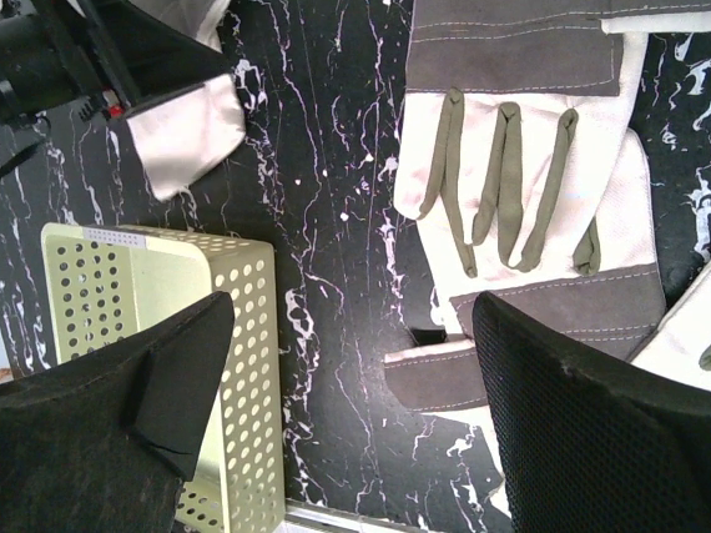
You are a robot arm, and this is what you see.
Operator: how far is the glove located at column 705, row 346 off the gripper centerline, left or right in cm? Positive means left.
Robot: -18.6
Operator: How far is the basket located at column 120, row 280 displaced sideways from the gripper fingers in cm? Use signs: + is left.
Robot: 24.3
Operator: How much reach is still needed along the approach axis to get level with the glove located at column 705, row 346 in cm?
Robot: 4.2
